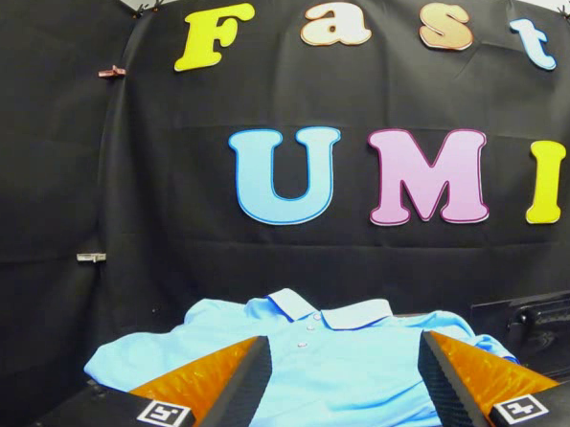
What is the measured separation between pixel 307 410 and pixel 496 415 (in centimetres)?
18.8

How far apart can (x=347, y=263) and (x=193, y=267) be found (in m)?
0.476

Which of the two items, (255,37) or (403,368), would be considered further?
(255,37)

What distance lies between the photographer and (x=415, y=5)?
0.807 metres

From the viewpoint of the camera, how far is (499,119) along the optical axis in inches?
30.41

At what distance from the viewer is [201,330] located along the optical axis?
364 mm

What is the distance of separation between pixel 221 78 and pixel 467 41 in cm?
84.4

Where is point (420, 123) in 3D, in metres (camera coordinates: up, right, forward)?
(0.311, 0.391, 0.833)

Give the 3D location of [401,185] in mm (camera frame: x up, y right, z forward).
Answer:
(94, 334, 856)

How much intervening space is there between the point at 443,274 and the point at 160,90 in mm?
1152

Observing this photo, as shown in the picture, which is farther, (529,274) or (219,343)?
(529,274)

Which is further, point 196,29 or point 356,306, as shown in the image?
point 196,29

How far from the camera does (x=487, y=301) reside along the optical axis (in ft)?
2.615

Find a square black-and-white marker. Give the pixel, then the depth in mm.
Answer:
(164, 414), 69 mm

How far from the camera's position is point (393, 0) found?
32.35 inches

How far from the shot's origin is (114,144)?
0.960 metres

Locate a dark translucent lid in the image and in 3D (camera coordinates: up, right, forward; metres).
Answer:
(555,325), at (-0.226, 0.440, 0.349)

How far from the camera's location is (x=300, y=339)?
34.0 centimetres

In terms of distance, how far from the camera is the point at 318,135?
884 millimetres
